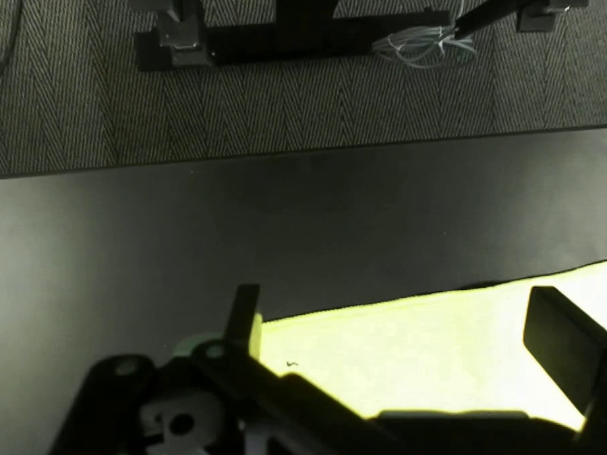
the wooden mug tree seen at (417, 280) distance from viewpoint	Not in frame
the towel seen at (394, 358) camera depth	384 millimetres
